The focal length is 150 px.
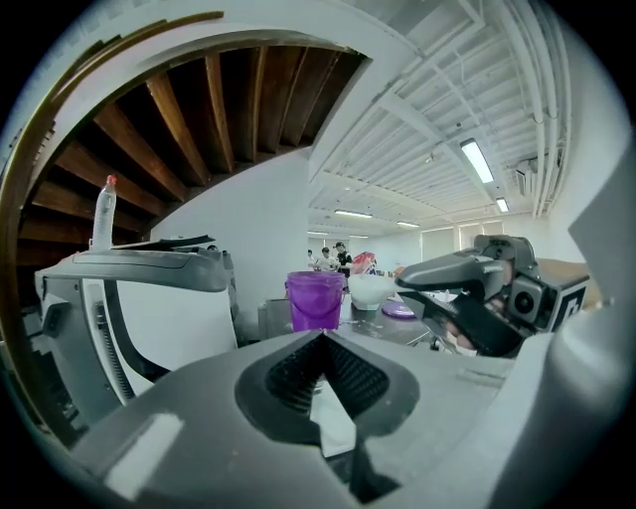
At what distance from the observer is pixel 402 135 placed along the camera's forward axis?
1.418 meters

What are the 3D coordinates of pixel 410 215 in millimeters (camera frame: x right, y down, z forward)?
(2885, -1296, 4198)

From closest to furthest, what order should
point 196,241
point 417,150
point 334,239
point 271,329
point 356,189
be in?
point 271,329 → point 196,241 → point 417,150 → point 356,189 → point 334,239

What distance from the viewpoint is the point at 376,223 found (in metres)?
4.442

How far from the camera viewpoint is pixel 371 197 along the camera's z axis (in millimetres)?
3372

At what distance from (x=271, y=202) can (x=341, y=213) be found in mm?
2794

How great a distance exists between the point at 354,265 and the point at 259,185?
1387mm

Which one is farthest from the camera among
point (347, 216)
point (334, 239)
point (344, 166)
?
point (334, 239)

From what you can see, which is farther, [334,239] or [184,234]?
[334,239]

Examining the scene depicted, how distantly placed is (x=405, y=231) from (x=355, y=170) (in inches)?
128.71

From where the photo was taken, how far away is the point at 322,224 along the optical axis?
4582 millimetres

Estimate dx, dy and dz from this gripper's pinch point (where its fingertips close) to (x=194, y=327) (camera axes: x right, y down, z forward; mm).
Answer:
(-315, 122, 175)

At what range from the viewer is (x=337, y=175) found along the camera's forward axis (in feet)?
8.280

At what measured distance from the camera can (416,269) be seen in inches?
5.07

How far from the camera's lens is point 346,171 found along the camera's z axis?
2.416 metres

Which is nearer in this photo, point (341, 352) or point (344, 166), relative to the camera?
point (341, 352)

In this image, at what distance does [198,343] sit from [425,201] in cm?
455.5

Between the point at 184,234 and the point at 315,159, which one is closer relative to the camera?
the point at 184,234

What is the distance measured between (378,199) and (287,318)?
3.737 m

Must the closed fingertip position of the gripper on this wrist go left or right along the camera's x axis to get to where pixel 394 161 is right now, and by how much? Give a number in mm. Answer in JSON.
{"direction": "right", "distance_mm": 1163}

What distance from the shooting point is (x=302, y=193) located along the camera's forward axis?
1.693 meters

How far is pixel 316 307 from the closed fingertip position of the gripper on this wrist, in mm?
254

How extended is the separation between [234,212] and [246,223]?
17.4 centimetres

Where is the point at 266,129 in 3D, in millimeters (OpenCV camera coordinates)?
(-475, -1156, 1084)

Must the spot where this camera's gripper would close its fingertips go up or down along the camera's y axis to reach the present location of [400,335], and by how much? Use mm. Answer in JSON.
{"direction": "down", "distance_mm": 165}

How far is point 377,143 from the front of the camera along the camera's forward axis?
165.2 centimetres

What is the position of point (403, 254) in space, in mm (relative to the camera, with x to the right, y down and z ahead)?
(2750, -77, 4480)
